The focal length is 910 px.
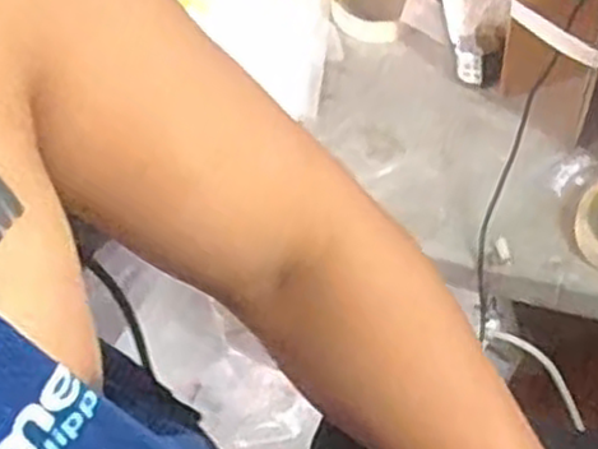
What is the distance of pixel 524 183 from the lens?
0.796 m

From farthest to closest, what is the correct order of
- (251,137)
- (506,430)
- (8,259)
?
(506,430), (251,137), (8,259)

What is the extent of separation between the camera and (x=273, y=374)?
44.85 inches

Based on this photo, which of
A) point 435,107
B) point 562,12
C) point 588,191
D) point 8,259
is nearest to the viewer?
point 8,259

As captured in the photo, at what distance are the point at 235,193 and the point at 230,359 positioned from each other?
2.730ft

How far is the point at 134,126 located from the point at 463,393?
0.645 feet

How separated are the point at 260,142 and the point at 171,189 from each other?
0.046 m

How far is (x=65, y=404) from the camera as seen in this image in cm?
27.0

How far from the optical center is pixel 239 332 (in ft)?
3.859

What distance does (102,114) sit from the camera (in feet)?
0.950

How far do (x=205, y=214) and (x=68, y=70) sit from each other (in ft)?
0.284

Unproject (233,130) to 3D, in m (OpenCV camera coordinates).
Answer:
(-0.024, -0.035, 0.345)

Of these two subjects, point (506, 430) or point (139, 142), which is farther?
point (506, 430)

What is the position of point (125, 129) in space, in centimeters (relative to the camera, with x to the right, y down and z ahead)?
(-5.6, -3.1, 30.2)

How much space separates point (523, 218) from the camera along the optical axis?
766 millimetres

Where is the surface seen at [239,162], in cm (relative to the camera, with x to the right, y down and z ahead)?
(-2.2, -2.3, 34.6)

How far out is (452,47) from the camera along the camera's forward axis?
867mm

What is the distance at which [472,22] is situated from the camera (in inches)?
33.29

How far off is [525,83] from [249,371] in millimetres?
525

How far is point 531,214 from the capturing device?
76.6 cm

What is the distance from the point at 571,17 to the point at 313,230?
0.424 meters

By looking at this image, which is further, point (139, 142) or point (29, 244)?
point (139, 142)

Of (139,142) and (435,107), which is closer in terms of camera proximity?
(139,142)
